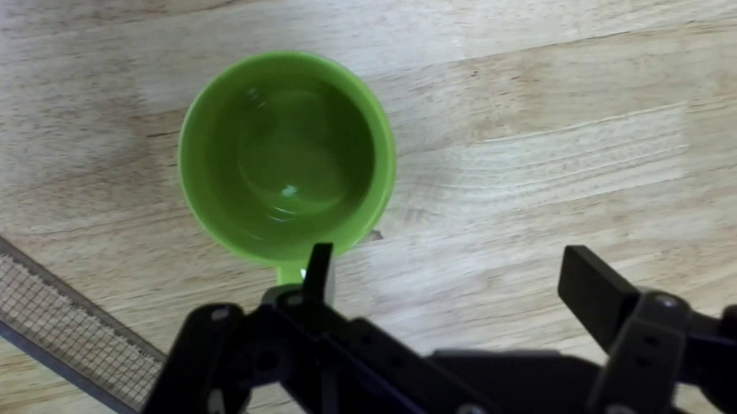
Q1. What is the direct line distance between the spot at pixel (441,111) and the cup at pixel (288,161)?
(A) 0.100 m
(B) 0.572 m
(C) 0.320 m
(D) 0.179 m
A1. A

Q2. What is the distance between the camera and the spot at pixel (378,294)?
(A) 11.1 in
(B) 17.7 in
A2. A

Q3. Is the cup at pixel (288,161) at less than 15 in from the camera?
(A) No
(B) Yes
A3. B

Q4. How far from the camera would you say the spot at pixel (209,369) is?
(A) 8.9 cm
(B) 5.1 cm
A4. A

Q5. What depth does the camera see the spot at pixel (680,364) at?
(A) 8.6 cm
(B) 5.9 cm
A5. A

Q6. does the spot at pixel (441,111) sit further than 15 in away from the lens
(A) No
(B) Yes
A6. A

